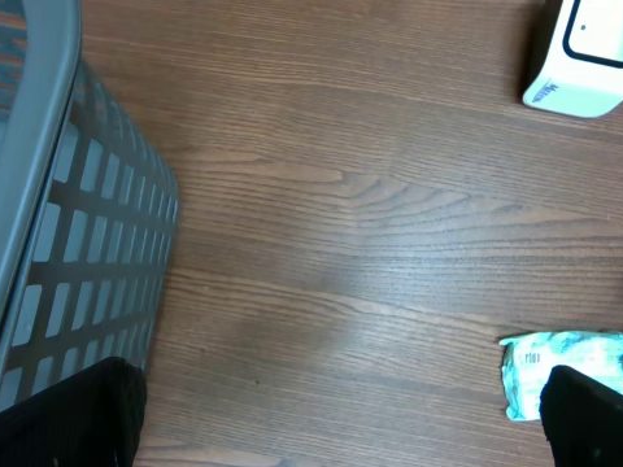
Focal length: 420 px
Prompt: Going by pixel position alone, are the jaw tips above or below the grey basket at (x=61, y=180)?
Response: Below.

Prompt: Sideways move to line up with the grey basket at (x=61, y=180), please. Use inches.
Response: 4.7 in to the left.

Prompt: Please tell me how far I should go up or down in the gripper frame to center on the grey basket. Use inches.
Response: 0.5 in up.

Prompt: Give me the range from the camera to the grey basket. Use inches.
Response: 7.2 in.

